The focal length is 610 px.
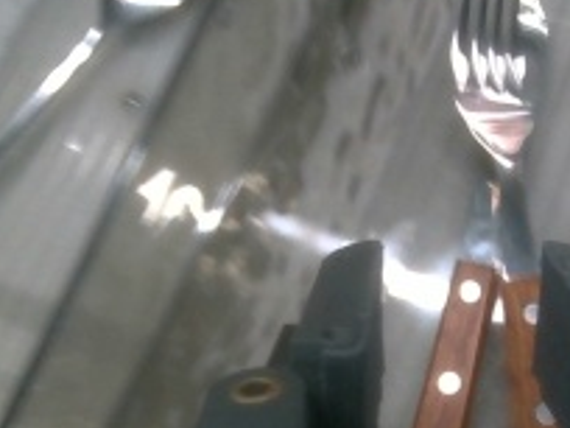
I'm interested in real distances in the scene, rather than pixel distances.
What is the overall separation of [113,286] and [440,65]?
135 millimetres

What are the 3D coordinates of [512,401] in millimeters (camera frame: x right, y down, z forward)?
(66, 55, 166)

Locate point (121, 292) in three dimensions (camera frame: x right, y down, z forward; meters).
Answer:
(-0.037, 0.019, 0.152)

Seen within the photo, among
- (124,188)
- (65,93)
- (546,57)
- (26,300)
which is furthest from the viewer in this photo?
(65,93)

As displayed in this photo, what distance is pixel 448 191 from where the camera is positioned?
0.197 meters

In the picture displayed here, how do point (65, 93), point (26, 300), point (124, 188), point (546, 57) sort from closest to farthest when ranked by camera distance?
1. point (124, 188)
2. point (546, 57)
3. point (26, 300)
4. point (65, 93)

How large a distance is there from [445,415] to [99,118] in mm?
177

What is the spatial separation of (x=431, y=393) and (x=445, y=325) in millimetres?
20

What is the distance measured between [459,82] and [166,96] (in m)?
0.104

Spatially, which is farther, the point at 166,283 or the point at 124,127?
the point at 124,127

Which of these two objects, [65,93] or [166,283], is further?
[65,93]

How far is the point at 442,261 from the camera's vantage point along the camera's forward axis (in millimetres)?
189

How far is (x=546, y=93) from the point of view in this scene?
198 mm

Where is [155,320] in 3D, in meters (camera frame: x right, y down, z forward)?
(-0.032, 0.027, 0.163)

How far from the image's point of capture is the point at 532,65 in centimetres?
20.1

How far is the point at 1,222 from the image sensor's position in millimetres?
255

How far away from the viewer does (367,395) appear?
7.8cm

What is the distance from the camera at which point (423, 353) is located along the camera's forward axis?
18.1 centimetres

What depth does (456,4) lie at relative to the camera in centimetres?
22.1

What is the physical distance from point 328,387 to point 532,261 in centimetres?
12.4

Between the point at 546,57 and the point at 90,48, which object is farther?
the point at 90,48

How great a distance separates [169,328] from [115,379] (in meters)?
0.017

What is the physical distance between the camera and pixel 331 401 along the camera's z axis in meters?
0.074
